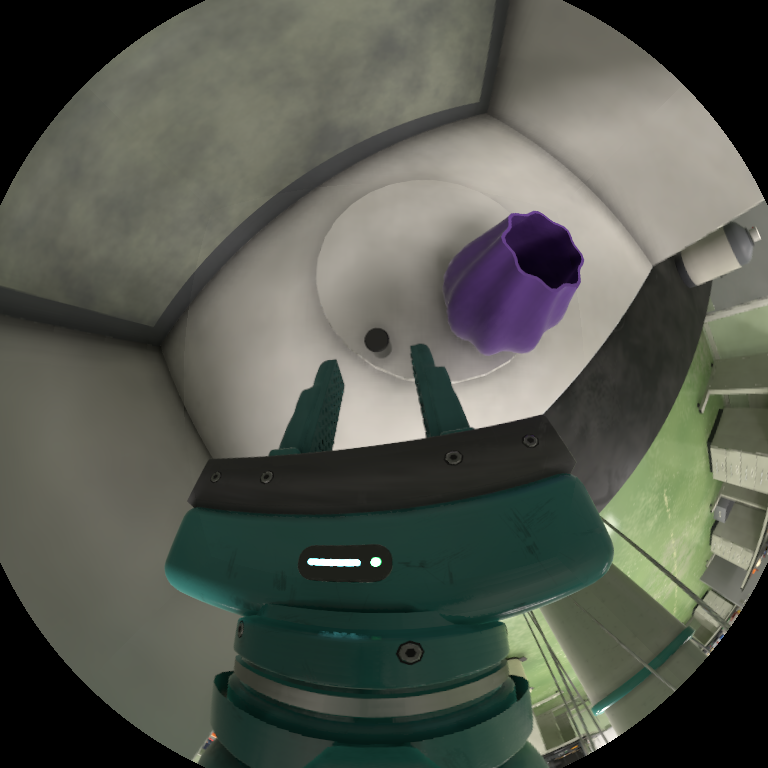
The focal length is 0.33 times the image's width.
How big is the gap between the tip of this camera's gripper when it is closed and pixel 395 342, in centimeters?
4.3

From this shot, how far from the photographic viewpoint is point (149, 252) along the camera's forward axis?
0.138 meters

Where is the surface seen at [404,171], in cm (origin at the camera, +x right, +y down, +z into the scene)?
(2.3, -23.6, 21.4)

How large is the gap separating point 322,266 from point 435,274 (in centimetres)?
9.4

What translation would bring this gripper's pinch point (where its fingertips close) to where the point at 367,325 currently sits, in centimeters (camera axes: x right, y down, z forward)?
(-0.8, -3.4, 3.8)

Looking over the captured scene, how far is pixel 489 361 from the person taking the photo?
0.181m

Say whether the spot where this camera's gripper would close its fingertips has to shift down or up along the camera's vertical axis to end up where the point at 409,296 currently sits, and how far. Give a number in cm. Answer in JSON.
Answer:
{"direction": "up", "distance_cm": 5.7}

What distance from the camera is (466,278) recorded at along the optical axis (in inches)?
4.53

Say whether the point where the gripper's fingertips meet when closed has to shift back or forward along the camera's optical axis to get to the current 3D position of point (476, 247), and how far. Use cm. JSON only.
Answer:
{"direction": "back", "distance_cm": 4.2}

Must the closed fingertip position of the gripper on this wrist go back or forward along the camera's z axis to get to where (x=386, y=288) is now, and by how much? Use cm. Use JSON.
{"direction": "forward", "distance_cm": 3.8}

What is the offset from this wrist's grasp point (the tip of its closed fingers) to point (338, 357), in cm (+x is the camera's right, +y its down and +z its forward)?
(-3.3, -1.2, 6.0)

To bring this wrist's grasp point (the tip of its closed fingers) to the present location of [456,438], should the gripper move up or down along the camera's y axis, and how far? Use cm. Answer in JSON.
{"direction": "down", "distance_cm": 2.5}

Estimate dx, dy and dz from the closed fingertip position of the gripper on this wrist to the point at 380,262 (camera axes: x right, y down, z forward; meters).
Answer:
(0.002, -0.088, 0.039)

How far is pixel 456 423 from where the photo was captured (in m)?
0.085

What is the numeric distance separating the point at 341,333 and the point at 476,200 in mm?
179

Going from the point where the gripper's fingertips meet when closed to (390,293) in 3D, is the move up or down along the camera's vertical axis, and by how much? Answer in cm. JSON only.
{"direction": "up", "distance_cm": 6.0}

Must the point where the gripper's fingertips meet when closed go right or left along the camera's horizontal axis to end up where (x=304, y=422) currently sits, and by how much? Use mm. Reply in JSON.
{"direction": "left", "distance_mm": 28}

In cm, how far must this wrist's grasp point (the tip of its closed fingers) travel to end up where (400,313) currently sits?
5.9

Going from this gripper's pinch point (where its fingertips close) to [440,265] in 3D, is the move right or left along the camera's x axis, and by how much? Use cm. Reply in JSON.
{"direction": "right", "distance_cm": 5.0}

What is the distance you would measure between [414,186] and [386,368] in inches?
7.05
